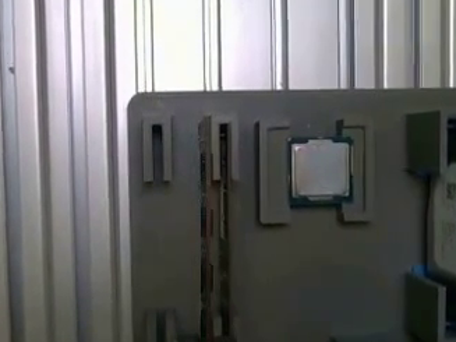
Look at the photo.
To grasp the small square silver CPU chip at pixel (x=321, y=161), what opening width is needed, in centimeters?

3.4 cm

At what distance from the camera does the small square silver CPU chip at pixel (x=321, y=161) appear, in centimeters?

30.3 cm

